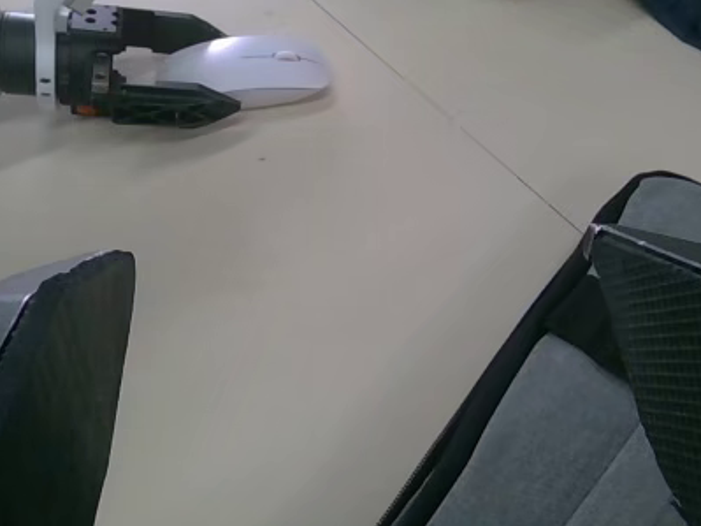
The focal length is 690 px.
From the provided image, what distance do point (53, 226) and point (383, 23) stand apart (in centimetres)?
27.9

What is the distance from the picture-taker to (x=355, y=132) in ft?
1.392

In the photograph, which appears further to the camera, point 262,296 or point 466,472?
point 262,296

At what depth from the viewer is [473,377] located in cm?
32.4

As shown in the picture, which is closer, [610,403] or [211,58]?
[610,403]

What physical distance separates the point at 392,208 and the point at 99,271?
30.6 cm

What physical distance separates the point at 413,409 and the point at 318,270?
8.6 centimetres

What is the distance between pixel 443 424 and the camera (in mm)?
308

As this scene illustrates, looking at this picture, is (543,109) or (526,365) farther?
(543,109)

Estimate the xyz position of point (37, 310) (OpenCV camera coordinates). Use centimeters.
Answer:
(-3.2, 0.5, 6.9)

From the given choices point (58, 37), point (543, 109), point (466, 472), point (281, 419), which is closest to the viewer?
point (466, 472)

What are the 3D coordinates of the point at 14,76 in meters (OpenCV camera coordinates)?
(-0.191, -0.105, 0.371)

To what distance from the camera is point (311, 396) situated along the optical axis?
310 mm

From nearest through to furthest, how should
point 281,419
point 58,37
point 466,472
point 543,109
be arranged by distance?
point 466,472, point 281,419, point 58,37, point 543,109

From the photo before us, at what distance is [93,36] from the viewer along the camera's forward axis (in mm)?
372

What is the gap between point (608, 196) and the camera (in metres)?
0.405

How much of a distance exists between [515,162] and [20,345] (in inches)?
14.99

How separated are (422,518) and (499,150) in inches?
9.86

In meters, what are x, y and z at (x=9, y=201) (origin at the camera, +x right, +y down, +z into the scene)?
(-0.189, -0.033, 0.367)

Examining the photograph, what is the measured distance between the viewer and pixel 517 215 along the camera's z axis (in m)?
0.390

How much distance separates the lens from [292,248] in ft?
1.191

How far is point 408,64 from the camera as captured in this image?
471 millimetres

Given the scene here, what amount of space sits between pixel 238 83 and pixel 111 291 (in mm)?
348
